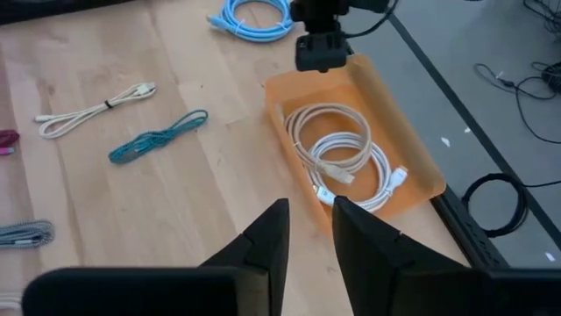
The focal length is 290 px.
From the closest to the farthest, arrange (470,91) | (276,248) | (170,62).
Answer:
(276,248) → (170,62) → (470,91)

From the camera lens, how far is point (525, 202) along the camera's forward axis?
1.18 metres

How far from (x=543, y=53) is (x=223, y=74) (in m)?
2.52

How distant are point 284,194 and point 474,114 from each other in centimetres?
173.5

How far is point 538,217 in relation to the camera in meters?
1.47

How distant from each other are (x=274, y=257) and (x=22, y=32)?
64.2 centimetres

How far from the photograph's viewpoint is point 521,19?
6.842 feet

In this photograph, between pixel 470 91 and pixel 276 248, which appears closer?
pixel 276 248

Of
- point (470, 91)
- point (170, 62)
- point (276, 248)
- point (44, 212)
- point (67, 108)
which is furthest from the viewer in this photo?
point (470, 91)

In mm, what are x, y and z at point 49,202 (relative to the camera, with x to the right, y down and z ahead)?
(-316, 57, 381)

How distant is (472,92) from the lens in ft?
5.75

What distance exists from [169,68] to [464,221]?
1.784ft

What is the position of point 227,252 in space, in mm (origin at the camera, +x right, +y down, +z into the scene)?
(-12, 21, 64)

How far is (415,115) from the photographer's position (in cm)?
162.5

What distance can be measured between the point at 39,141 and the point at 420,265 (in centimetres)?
52.1

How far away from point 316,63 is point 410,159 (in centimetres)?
24.6

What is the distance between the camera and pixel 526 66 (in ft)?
6.25

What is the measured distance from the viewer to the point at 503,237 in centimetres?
139.9

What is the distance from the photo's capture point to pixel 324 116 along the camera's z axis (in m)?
0.49

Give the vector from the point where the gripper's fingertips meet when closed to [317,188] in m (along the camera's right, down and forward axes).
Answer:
(0.041, 0.021, 0.295)

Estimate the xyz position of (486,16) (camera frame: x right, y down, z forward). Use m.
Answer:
(1.504, -1.056, 2.056)

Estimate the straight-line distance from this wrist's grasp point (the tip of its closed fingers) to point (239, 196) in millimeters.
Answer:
323

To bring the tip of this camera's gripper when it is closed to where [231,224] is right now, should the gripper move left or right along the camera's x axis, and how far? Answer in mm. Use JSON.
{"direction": "left", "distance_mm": 82}

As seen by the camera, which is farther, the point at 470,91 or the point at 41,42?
the point at 470,91

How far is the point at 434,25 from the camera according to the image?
1.95 m

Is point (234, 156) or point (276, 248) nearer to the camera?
point (276, 248)

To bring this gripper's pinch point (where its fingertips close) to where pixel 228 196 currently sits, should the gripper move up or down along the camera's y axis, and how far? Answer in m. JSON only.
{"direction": "down", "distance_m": 0.034}
